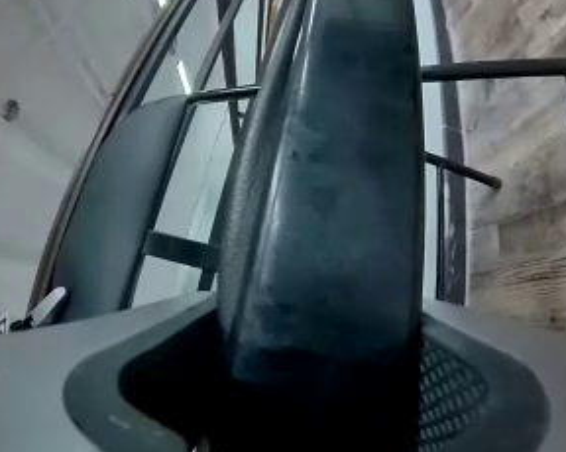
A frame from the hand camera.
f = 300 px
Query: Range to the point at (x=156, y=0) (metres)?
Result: approx. 4.00 metres
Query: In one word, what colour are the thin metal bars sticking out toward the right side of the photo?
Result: Black
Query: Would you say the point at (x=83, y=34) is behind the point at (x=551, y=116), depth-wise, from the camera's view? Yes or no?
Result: yes
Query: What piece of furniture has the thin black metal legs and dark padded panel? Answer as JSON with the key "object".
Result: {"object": "chair"}
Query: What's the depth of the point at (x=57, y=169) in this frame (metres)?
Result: approx. 3.72 metres
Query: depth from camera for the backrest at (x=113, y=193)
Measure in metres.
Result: approx. 0.46 metres
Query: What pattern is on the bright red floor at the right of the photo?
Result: The floor isn't bright red; it is greyish-brown with a wood-grain look.
